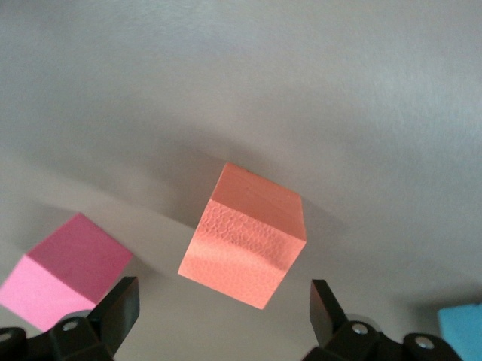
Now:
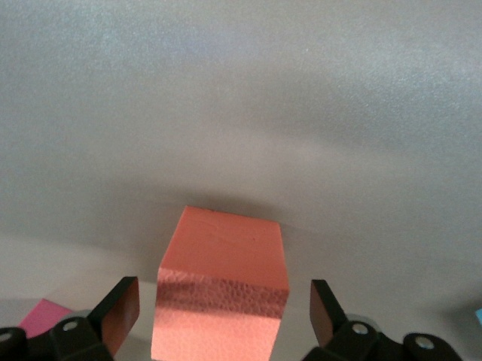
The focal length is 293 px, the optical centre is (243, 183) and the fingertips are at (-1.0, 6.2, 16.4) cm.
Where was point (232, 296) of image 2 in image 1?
[260, 236]
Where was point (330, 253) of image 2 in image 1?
[335, 231]
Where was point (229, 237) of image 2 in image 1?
[261, 194]
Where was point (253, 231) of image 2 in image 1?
[280, 195]
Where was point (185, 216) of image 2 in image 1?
[227, 169]
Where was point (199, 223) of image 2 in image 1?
[238, 177]
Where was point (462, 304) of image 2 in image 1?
[430, 301]
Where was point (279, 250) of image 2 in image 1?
[299, 215]
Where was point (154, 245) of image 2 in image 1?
[190, 189]
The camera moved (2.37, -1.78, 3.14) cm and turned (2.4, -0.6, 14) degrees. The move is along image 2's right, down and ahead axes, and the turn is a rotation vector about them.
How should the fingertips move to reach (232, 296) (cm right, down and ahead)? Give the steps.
In image 1: (260, 236)
Lens distortion: small
Corrected for the turn = (260, 236) rotated by (-2.4, 0.6, -14) degrees = (277, 243)
Parallax in y = 243 - 296 = -53 px
Pixels from centre = 243 - 183 = 60 px
Depth = (focal length * move down - pixels from centre * move ahead) / parallax = (293 * (-1.78) - 60 * 3.14) / (-53) = (-521.54 - 188.4) / (-53) = -709.94 / (-53) = 13.4 cm
Right of the camera = (x - centre x) * depth / focal length = (232 - 243) * 13.4 / 293 = -0.5 cm
Down from the camera = (y - centre y) * depth / focal length = (296 - 183) * 13.4 / 293 = 5.2 cm
From the fingertips = (right, down, depth) - fingertips = (-0.5, 5.2, 13.4) - (-1.0, 6.2, 16.4) = (0.5, -1.0, -3.0) cm
Between the fingers? maybe
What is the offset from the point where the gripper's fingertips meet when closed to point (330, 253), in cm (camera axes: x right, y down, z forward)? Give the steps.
In image 1: (335, 231)
Lens distortion: small
Corrected for the turn = (335, 231) rotated by (-2.4, 0.6, -14) degrees = (349, 219)
Parallax in y = 219 - 253 = -34 px
Pixels from centre = 219 - 183 = 36 px
Depth = (focal length * move down - pixels from centre * move ahead) / parallax = (293 * (-1.78) - 36 * 3.14) / (-34) = (-521.54 - 113.04) / (-34) = -634.58 / (-34) = 18.7 cm
Right of the camera = (x - centre x) * depth / focal length = (330 - 243) * 18.7 / 293 = 5.6 cm
Down from the camera = (y - centre y) * depth / focal length = (253 - 183) * 18.7 / 293 = 4.5 cm
From the fingertips = (right, down, depth) - fingertips = (5.6, 4.5, 18.7) - (-1.0, 6.2, 16.4) = (6.6, -1.7, 2.3) cm
Between the fingers? no
